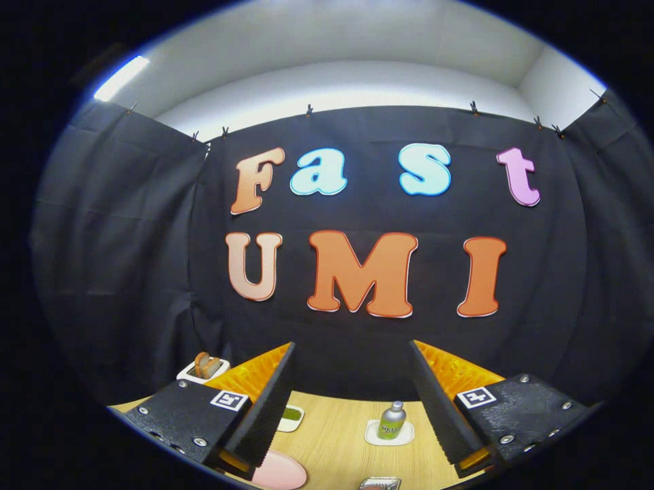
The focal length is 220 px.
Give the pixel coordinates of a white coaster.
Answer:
[378, 436]

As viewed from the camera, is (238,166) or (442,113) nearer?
(442,113)

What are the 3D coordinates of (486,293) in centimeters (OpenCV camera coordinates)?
(49.9, 17.5, 56.0)

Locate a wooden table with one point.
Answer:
(338, 445)

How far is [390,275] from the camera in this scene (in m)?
0.671

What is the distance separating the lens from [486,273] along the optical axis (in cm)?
56.9

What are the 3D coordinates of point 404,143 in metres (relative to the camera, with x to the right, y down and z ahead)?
(0.276, -0.444, 0.721)

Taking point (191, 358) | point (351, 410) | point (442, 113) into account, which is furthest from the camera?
point (191, 358)

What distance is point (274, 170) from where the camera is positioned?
0.897 m

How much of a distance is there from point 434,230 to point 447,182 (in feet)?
0.678

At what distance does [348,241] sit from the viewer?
2.414ft

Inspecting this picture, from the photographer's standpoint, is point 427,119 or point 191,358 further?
point 191,358

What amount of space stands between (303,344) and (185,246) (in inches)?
30.42

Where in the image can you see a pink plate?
(281, 470)

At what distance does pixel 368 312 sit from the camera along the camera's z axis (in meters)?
0.682

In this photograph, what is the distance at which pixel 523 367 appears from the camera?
0.449 meters

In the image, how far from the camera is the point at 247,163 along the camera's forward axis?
3.149ft

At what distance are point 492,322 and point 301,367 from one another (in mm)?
721

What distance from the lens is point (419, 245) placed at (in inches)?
25.86

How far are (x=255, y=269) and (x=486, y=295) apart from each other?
0.843 meters
